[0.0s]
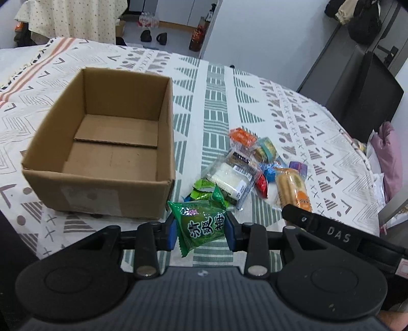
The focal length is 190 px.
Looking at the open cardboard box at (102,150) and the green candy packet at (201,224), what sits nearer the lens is the green candy packet.
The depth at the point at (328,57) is 106 cm.
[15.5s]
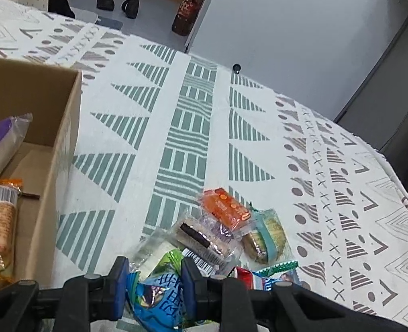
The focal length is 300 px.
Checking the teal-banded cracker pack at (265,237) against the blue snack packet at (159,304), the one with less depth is the blue snack packet.
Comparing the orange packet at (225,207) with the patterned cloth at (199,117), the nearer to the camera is the orange packet.
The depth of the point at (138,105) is 40 cm.
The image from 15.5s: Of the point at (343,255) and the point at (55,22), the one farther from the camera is the point at (55,22).
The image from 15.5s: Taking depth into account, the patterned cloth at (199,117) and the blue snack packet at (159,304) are 34 cm apart.
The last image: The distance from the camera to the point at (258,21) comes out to 133 cm.
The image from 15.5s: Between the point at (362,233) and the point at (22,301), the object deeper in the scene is the point at (362,233).
